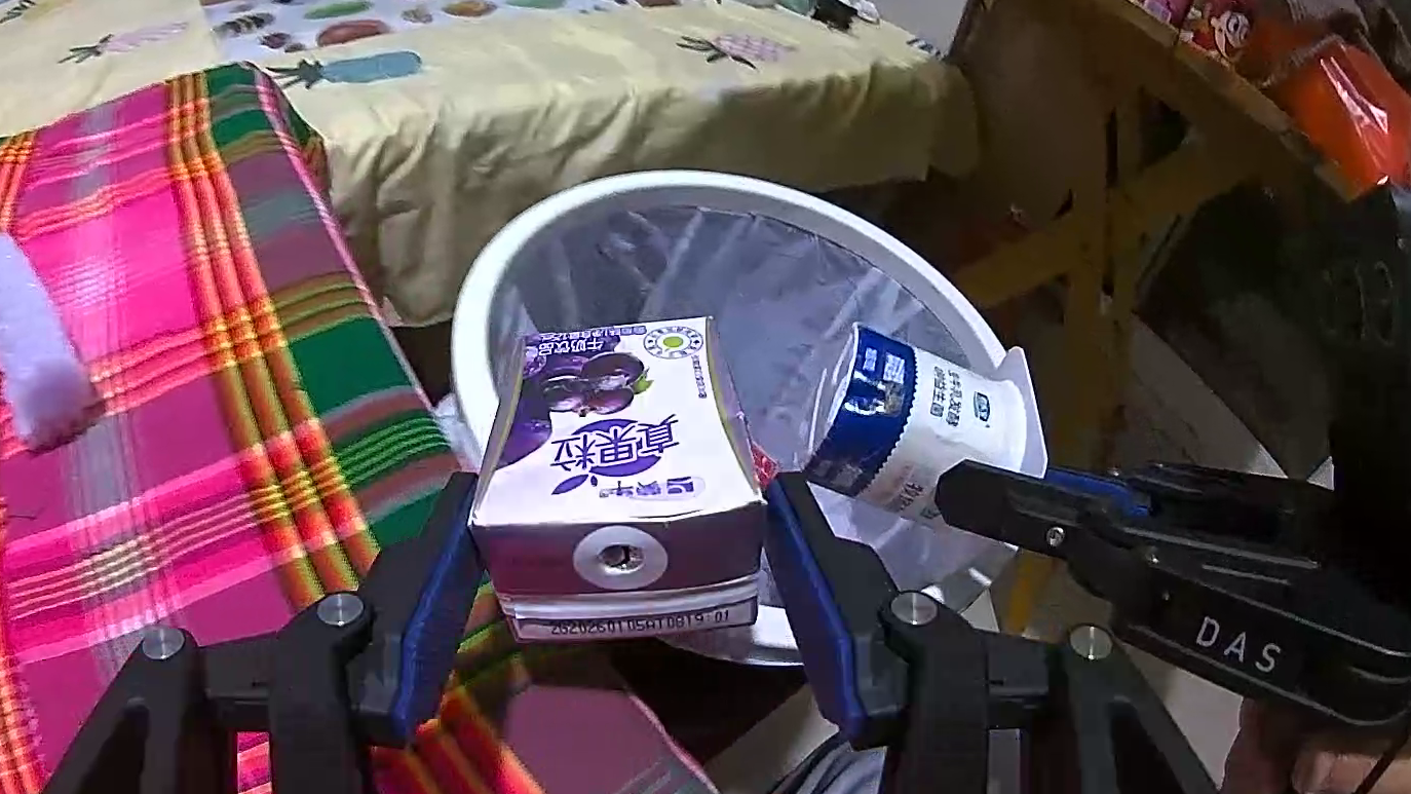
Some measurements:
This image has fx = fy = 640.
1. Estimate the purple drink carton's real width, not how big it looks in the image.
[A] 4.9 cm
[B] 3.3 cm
A
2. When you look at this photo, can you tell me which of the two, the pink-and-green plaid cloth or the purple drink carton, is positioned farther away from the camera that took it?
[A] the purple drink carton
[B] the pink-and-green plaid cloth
B
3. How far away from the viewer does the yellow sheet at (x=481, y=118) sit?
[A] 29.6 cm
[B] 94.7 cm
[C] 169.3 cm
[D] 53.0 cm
D
